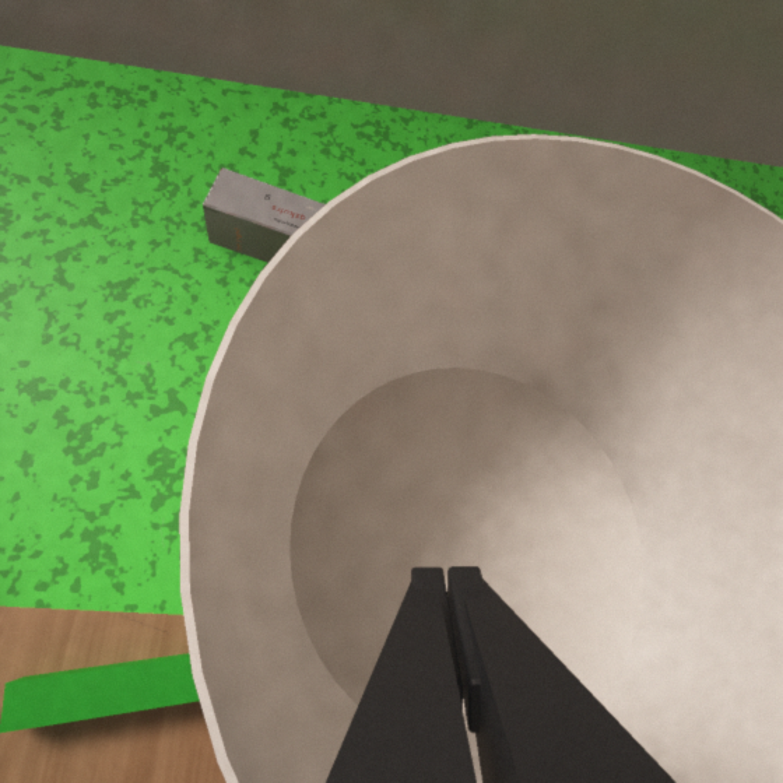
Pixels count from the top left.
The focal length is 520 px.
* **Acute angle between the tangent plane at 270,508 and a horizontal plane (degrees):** 71°
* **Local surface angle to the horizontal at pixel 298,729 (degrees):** 77°
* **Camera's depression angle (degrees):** 66°
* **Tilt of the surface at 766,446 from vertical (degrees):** 9°
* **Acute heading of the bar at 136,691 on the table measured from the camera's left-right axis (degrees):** 7°
